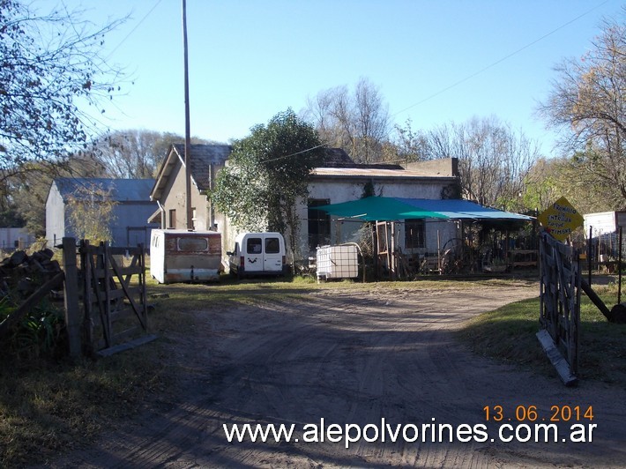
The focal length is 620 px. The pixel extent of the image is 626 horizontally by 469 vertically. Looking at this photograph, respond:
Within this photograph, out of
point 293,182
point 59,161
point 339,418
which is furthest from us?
point 293,182

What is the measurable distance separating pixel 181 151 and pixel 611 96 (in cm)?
2066

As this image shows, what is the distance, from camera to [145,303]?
9.78 meters

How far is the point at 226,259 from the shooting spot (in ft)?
97.2

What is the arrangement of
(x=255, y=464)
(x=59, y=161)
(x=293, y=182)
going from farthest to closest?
(x=293, y=182)
(x=59, y=161)
(x=255, y=464)

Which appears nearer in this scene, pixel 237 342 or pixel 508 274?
pixel 237 342

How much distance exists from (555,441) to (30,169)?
877cm

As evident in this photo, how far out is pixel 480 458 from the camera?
5.38 metres

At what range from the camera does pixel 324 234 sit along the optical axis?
27047mm

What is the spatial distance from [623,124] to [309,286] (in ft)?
46.0

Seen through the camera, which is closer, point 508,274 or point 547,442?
point 547,442

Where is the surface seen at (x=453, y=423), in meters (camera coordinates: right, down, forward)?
(1.40, 1.88, 6.21)

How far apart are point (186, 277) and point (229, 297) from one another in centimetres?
849

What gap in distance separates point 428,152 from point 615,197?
56.5 ft

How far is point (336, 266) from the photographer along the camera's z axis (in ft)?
71.8

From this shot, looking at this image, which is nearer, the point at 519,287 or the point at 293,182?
the point at 519,287

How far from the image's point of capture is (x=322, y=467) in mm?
5246

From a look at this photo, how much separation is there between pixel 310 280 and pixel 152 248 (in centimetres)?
720

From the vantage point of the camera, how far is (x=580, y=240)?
92.2 ft

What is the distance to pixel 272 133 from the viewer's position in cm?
2589

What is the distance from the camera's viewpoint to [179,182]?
115ft

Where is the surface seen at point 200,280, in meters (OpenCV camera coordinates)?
(-4.27, 1.76, 23.67)

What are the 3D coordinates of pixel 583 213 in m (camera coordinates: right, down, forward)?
(13.78, -1.06, 31.81)
